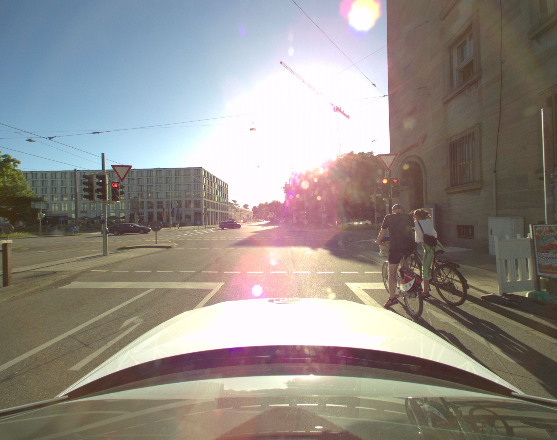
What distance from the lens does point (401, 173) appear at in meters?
13.3

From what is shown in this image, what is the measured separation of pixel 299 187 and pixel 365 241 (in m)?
35.2

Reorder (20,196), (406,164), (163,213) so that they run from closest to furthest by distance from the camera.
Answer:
(406,164)
(20,196)
(163,213)

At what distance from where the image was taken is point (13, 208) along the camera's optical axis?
35914mm

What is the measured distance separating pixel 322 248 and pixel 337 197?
1307 inches

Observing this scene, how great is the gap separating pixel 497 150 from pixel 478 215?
2354 mm

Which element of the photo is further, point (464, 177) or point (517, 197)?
point (464, 177)

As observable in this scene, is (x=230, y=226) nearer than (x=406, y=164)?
No

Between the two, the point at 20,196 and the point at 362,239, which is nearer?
the point at 362,239

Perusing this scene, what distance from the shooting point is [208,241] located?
1521cm

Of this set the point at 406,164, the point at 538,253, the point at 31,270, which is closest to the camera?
the point at 538,253

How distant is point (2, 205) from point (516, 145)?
205ft

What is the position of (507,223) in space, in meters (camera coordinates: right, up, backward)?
(7.20, -0.16, -6.67)

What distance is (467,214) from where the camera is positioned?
846 centimetres

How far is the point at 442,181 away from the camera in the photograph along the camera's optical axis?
32.2ft

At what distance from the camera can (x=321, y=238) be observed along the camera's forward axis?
16845 millimetres

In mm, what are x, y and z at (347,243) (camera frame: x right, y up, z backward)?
(4211, -1563, -13429)

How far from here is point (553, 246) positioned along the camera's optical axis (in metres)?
3.44

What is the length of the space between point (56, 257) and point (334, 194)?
3898cm

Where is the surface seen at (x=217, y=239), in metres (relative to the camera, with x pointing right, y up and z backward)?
(-5.14, -1.65, -16.59)

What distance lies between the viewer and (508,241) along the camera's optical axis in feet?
12.1

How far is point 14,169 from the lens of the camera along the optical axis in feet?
141

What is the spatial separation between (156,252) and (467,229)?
13.9 meters
